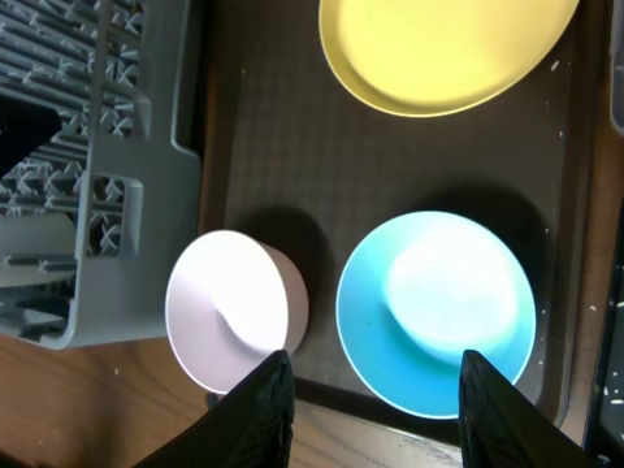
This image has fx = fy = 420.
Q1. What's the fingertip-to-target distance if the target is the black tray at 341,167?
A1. About 249mm straight-line.

